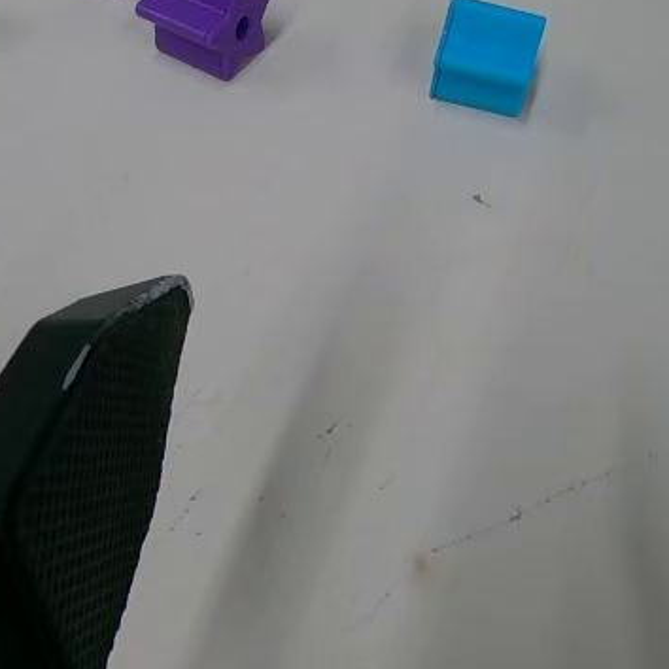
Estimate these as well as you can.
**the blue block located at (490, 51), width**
2.9cm

